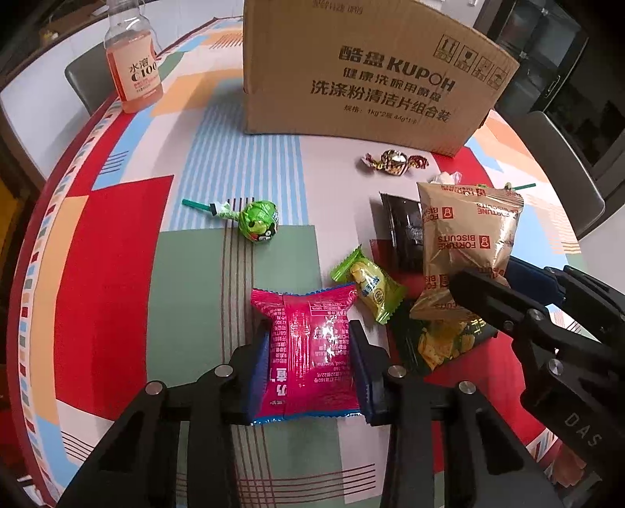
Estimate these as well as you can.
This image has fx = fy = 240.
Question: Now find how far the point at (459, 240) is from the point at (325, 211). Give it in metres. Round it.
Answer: 0.09 meters

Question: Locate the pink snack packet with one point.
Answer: (309, 348)

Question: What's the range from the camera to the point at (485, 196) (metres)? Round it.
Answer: 0.10 meters

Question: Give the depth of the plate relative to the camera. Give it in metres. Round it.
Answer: I can't spot any plate.

